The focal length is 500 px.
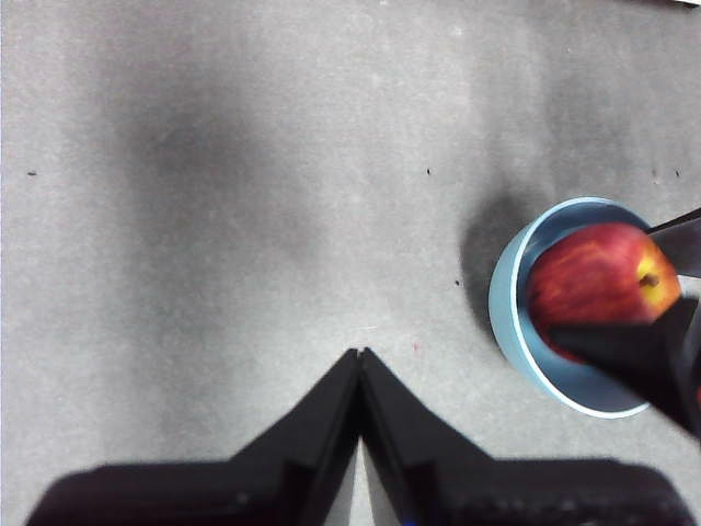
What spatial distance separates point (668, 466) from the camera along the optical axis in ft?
1.102

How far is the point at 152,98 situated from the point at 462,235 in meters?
0.195

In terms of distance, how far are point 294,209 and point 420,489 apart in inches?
9.13

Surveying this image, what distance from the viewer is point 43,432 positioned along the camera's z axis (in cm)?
22.7

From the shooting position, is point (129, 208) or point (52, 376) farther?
point (129, 208)

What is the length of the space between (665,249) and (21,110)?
12.95 inches

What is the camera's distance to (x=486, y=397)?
30.1cm

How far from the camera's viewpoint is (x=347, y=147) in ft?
0.977

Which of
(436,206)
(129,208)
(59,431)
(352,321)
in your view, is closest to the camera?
(59,431)

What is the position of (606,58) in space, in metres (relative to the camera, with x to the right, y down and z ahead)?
(0.186, -0.154, 0.376)

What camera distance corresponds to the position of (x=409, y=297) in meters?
0.295

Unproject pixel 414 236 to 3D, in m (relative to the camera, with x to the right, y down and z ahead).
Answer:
(0.034, -0.017, 0.303)

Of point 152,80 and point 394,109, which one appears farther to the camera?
point 394,109

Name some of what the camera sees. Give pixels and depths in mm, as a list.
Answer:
- bowl (505, 319): 262 mm
- apple (597, 279): 244 mm

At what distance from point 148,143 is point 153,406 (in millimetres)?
134

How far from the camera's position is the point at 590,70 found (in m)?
0.369

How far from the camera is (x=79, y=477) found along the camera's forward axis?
56 millimetres

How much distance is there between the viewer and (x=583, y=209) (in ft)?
0.932
